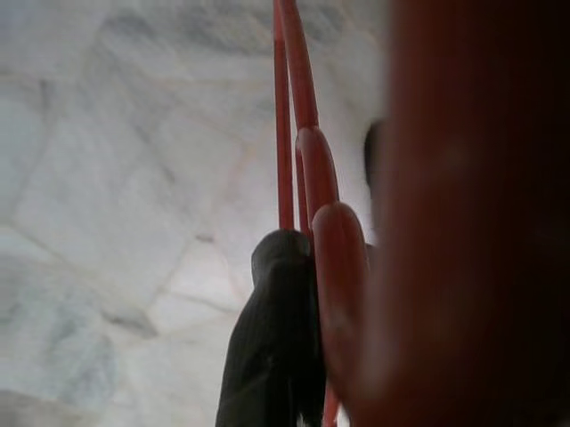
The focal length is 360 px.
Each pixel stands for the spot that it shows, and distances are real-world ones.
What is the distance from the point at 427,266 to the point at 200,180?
58.7 cm

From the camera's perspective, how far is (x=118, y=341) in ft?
2.458

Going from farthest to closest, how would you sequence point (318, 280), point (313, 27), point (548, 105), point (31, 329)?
point (31, 329), point (313, 27), point (548, 105), point (318, 280)

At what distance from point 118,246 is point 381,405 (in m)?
0.706

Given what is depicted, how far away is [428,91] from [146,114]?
60.2cm

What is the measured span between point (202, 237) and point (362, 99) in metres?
0.369

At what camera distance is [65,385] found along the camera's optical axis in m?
0.803

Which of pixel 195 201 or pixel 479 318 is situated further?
pixel 195 201

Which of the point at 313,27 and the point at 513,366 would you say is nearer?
the point at 513,366

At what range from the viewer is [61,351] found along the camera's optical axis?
782 mm

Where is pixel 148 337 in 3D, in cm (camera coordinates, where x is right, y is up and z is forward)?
(-28.4, -25.2, 73.6)

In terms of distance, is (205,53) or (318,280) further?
(205,53)

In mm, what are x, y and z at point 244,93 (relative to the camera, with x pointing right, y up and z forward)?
(-72, 200, 600)

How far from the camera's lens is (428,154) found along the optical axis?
4.30 inches

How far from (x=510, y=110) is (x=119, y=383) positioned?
88.7cm

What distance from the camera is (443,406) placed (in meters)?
0.079

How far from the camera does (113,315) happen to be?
2.413 feet

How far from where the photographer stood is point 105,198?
67.7 cm

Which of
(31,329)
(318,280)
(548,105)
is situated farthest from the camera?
(31,329)

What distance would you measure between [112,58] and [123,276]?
40.1cm

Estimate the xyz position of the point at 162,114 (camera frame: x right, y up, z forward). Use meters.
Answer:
(-0.217, 0.173, 0.626)

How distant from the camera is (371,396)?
0.264 feet

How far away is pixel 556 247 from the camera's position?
103 millimetres
